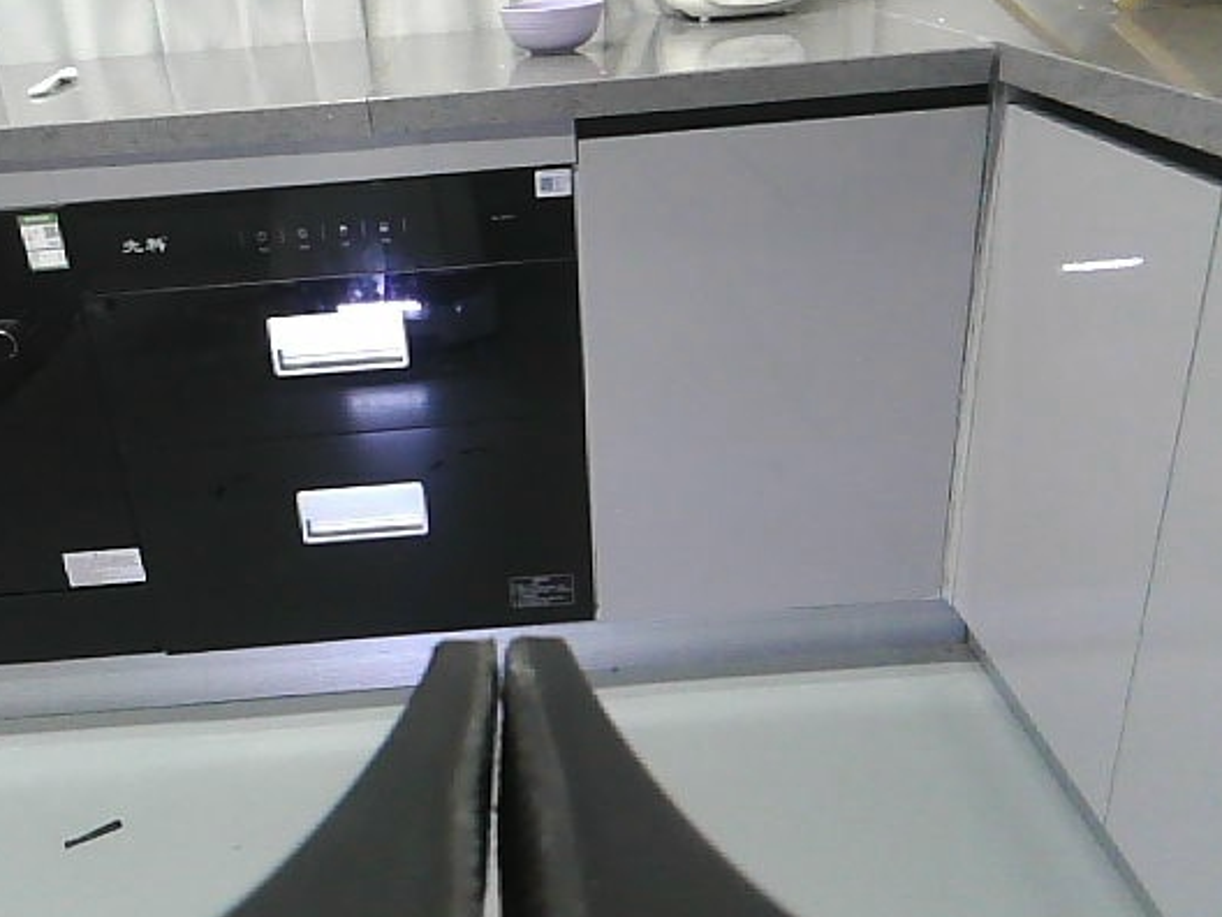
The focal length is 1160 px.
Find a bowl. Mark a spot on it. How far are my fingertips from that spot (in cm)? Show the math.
Where the fingertips would meet: at (503, 728), depth ≈ 12.0 cm
Bowl: at (554, 21), depth ≈ 143.0 cm
Ahead = object depth − fingertip depth = 143.0 − 12.0 = 131.0 cm
Right of the fingertips ≈ 6.3 cm
Down from the fingertips ≈ -54.1 cm
Straight-line distance = √(ahead² + right² + down²) = √(131.0² + 6.3² + (-54.1)²) = 141.9 cm
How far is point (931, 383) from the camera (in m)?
1.44
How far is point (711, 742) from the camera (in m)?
1.51
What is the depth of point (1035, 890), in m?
1.25
